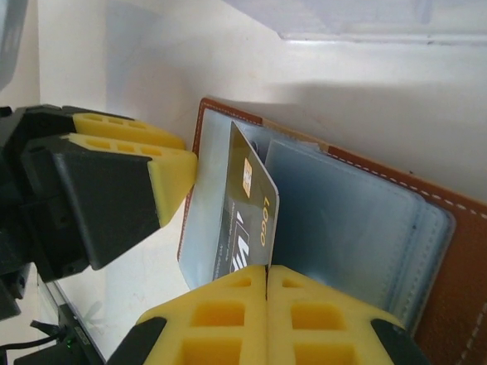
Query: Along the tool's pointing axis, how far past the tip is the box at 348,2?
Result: The axial distance from the jaws to the box at 348,2 is 6.1 cm.
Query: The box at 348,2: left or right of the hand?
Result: The box at 348,2 lies to the gripper's right.
